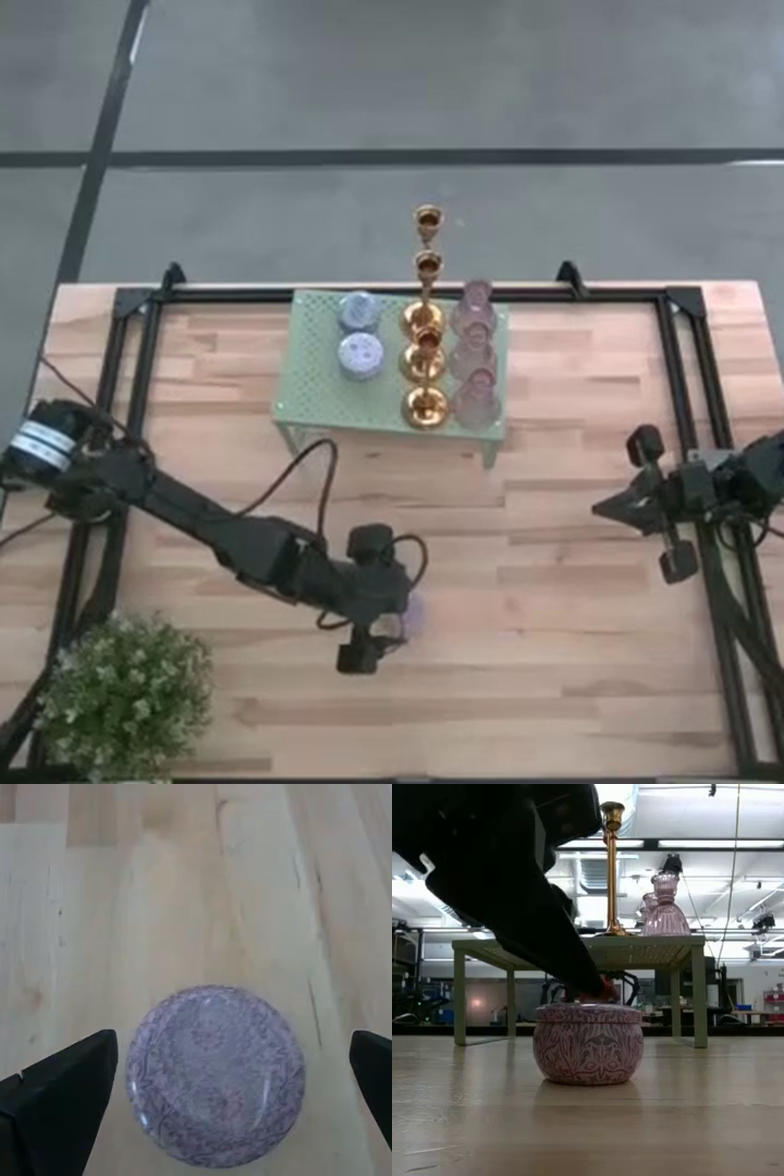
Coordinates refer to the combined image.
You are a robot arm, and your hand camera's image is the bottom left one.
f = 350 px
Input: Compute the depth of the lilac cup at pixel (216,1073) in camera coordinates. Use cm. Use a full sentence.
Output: From where the picture was taken, the lilac cup at pixel (216,1073) is about 11.7 cm away.
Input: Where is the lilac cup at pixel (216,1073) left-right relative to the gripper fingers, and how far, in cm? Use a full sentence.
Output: Compared with the fingertips, the lilac cup at pixel (216,1073) sits off to the side by 0.6 cm left.
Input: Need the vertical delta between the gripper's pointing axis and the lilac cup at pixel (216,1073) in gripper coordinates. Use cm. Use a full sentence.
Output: The gripper-frame vertical offset from the gripper line to the lilac cup at pixel (216,1073) comes out to 1.2 cm down.
